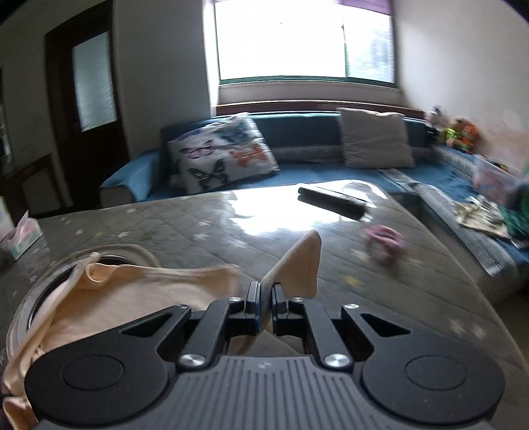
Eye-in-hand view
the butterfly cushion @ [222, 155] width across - 0.62m
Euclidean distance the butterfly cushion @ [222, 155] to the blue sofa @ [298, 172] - 0.51m
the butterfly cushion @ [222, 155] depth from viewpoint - 1.47m
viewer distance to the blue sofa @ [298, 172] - 1.60m
